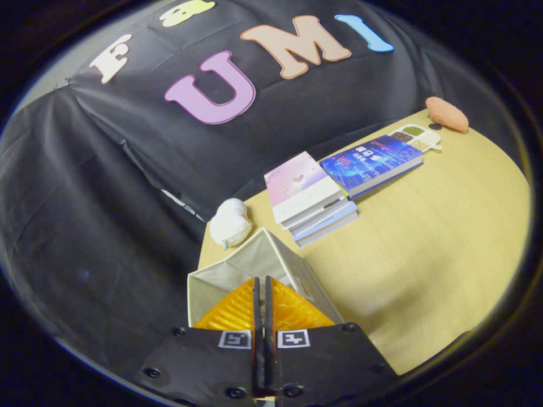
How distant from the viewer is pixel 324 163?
51.4 centimetres

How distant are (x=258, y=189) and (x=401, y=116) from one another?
816 mm

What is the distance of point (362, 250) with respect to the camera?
347 millimetres

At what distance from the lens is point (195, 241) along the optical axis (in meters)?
0.845

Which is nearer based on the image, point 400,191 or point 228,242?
point 400,191

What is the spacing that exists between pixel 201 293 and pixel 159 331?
462 millimetres

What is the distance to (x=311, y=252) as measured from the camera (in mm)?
416

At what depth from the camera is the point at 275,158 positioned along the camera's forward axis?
2.554 feet

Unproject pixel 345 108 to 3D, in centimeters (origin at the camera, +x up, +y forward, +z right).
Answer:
(45.4, 62.8, 30.9)

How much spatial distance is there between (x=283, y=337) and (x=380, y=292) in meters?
0.298

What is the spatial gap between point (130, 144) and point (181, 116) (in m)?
0.294

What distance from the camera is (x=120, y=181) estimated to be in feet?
1.896

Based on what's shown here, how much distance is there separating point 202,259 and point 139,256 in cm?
24.9

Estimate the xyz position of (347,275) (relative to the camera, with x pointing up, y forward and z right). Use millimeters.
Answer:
(-164, 325, 153)

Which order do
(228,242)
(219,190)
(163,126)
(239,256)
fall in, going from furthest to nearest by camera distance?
(219,190), (163,126), (228,242), (239,256)

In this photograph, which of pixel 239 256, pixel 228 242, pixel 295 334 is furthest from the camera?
pixel 228 242

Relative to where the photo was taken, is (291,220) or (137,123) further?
(137,123)

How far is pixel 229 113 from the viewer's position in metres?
0.631

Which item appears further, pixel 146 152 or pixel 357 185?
pixel 146 152

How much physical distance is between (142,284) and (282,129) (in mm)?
860

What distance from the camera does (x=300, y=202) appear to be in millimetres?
409

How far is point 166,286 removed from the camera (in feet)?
1.830

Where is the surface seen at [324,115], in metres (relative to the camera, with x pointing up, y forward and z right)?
(0.414, 0.654, 0.216)
